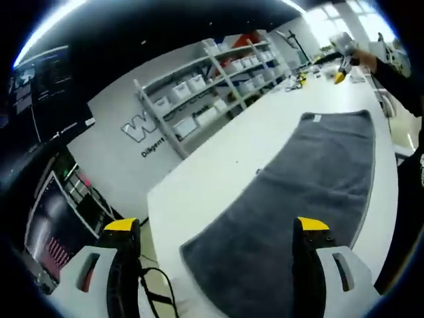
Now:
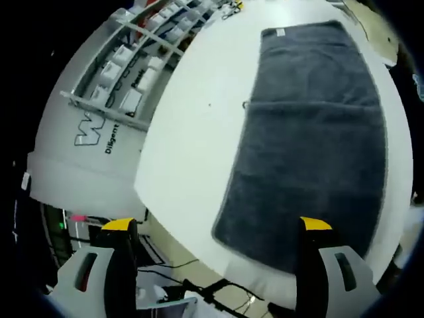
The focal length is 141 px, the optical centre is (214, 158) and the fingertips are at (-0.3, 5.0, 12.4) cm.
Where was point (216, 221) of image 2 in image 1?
[189, 241]
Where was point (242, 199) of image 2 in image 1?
[216, 235]
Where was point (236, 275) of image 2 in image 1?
[177, 289]
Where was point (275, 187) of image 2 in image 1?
[245, 236]
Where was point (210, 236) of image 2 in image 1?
[178, 249]
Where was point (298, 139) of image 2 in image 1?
[281, 208]
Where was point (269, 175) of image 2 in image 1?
[245, 226]
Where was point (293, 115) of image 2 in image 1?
[286, 189]
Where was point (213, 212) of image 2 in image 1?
[191, 235]
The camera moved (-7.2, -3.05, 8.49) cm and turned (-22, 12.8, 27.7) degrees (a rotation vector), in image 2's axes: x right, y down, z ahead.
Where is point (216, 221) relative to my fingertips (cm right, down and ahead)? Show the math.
In image 1: (189, 241)
Lens distortion: too large to triangulate
Depth by eye: about 32.4 cm
Right of the camera: about 0.5 cm
Down from the camera: about 15.6 cm
From the fingertips = (right, down, depth) - fingertips = (0.5, 15.6, 32.4) - (-0.3, 5.0, 12.4) = (0.8, 10.6, 20.0) cm
Would the fingertips close on that exact spot? no
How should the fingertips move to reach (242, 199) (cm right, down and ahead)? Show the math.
In image 1: (216, 235)
Lens distortion: too large to triangulate
Depth by eye: about 29.5 cm
Right of the camera: about 6.0 cm
Down from the camera: about 9.0 cm
From the fingertips = (right, down, depth) - fingertips = (6.0, 9.0, 29.5) - (-0.3, 5.0, 12.4) = (6.3, 4.0, 17.1) cm
Would the fingertips close on that exact spot? no
